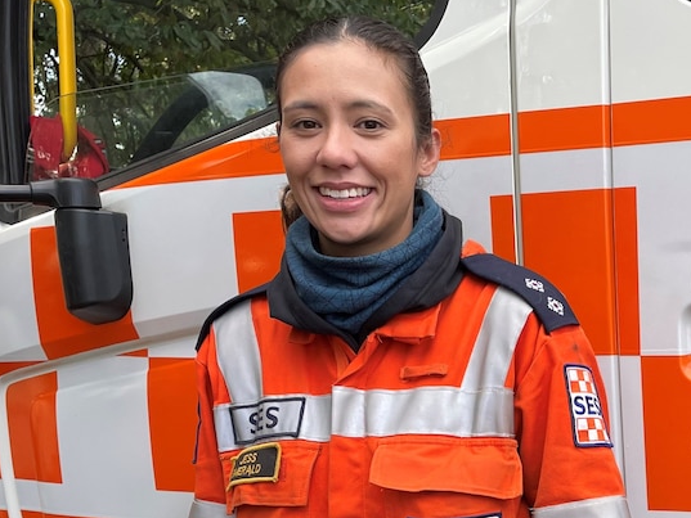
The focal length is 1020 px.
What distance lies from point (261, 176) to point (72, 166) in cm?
50

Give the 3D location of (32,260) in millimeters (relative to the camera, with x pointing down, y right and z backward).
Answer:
(2, -586, -1955)

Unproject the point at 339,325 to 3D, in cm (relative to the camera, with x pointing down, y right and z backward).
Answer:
(8, -1, -128)

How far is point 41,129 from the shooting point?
6.74 ft

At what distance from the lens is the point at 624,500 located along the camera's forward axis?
1.19m

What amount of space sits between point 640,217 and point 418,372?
42 cm

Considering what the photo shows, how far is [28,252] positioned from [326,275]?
2.84 feet

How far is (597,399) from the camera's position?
120cm

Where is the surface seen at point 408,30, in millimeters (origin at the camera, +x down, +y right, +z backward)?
(-376, 104, -1670)

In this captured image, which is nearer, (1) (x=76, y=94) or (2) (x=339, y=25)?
(2) (x=339, y=25)

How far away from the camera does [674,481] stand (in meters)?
1.40

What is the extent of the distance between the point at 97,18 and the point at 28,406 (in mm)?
765

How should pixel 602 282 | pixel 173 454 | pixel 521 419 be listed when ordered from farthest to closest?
pixel 173 454, pixel 602 282, pixel 521 419

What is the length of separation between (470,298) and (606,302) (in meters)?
0.27

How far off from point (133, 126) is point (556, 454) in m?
1.12

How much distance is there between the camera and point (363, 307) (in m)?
1.27

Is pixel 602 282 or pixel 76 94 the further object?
pixel 76 94

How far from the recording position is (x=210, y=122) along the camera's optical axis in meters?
1.85

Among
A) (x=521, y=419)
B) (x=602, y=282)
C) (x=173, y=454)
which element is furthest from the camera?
(x=173, y=454)

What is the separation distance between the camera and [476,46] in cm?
155

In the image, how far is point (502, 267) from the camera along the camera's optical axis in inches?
50.8

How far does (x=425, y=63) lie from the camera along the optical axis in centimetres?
159

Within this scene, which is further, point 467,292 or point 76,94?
point 76,94
